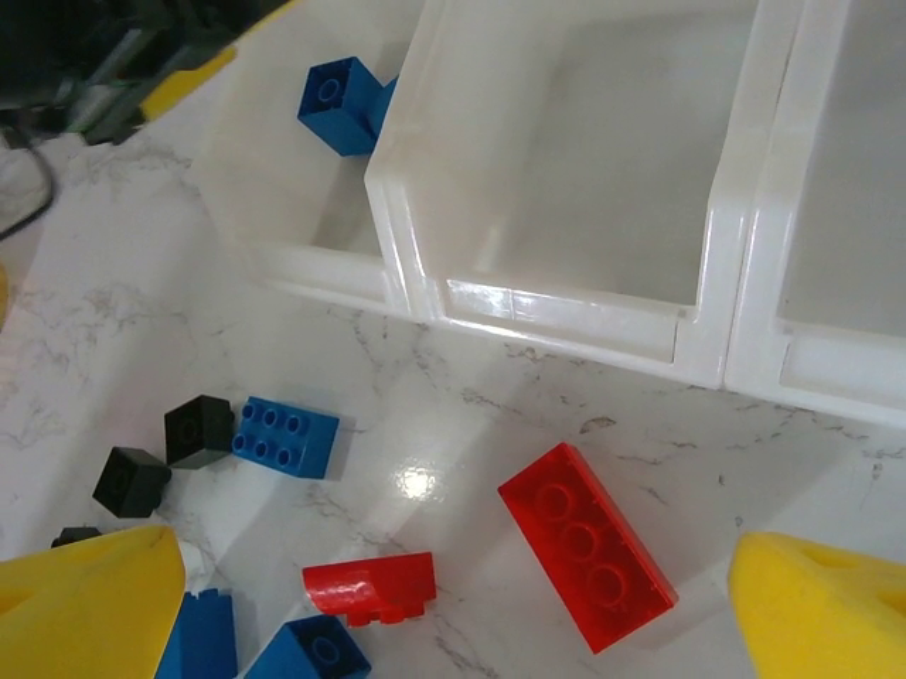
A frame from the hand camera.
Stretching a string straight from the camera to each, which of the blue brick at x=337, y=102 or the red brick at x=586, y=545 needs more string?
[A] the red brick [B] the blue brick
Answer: [B]
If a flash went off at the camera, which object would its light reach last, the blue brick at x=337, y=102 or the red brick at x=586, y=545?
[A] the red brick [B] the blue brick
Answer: [B]
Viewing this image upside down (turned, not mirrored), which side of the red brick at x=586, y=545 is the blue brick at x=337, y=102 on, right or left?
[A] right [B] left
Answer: [A]
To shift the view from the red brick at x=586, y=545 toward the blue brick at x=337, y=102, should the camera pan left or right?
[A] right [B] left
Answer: [B]
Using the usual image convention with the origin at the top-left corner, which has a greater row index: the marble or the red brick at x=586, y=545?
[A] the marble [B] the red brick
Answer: [B]
